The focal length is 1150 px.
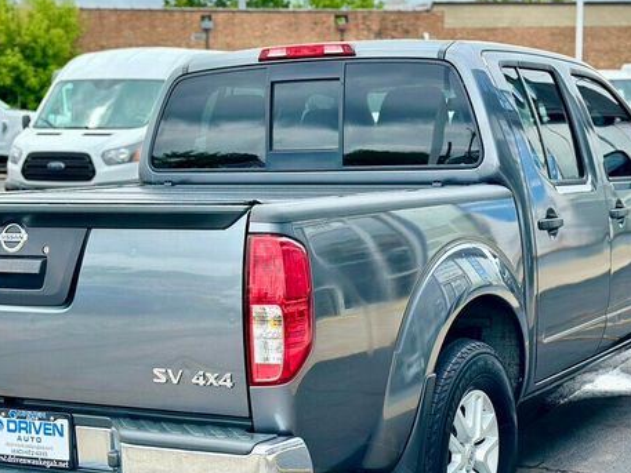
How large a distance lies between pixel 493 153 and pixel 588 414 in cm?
228

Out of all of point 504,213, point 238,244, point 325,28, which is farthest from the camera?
point 325,28

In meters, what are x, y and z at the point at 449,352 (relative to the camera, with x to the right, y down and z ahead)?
(0.46, 0.40, 3.96)

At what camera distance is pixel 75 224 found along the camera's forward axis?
3447mm

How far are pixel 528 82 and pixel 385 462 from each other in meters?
2.18

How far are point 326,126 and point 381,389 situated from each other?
1690mm

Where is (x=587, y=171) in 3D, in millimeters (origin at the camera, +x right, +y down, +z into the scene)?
(1251, -298, 5298)

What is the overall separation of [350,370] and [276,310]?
37cm

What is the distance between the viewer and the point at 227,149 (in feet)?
17.0

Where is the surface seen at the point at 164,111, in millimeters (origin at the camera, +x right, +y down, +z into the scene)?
(-712, -595, 5418)

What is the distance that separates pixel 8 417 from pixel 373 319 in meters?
1.18

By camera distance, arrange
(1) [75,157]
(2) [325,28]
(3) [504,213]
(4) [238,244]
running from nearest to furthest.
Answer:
(4) [238,244] → (3) [504,213] → (1) [75,157] → (2) [325,28]

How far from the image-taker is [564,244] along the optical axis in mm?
4872

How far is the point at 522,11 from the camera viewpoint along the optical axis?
53118 mm

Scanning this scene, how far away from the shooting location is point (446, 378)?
3825 mm

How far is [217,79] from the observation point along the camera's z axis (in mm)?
5269

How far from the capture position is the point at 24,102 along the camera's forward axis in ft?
136

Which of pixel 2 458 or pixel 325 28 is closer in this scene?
pixel 2 458

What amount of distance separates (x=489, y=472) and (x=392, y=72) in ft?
5.68

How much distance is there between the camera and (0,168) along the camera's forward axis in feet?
87.4

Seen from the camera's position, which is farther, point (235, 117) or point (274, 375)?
point (235, 117)

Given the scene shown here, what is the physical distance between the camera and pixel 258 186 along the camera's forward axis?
197 inches

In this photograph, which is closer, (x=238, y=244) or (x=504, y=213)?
(x=238, y=244)
